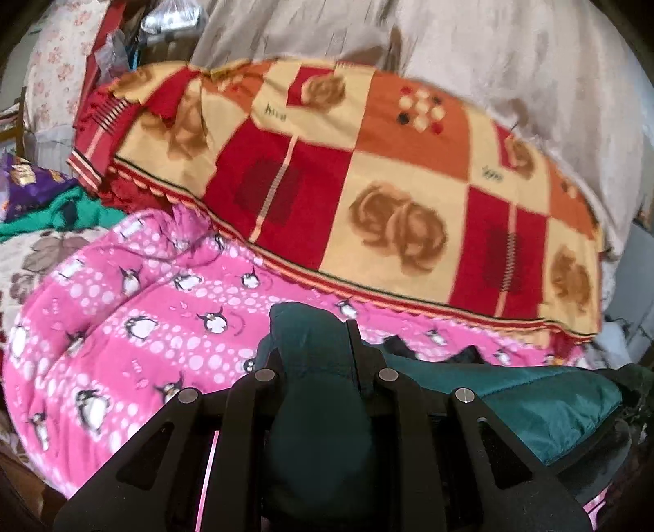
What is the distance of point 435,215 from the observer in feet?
1.581

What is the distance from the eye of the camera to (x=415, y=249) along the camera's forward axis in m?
0.481

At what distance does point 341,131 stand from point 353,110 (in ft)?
0.206

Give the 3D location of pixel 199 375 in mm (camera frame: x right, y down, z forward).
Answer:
(-144, 123, 248)

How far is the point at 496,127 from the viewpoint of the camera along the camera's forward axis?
1.562 ft

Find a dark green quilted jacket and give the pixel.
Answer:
[543,401]

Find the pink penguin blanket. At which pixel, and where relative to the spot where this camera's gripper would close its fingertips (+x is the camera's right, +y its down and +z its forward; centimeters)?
[135,310], offset (-28.6, 2.9, 17.1)

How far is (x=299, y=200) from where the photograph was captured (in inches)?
19.57

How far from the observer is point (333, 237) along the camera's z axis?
1.621 feet

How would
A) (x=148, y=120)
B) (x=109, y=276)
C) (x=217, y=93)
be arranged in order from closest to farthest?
(x=109, y=276) < (x=148, y=120) < (x=217, y=93)

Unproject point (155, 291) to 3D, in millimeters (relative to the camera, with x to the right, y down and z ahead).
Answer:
(-281, 38, 353)

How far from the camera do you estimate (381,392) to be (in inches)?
3.06

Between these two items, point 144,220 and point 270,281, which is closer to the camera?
point 144,220

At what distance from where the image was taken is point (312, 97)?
493 millimetres

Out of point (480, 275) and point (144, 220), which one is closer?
point (144, 220)

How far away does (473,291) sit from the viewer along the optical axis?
0.473m

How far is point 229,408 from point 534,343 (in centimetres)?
69.3

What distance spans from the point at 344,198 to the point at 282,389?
46.1cm

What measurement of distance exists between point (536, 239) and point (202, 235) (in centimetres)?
76.5
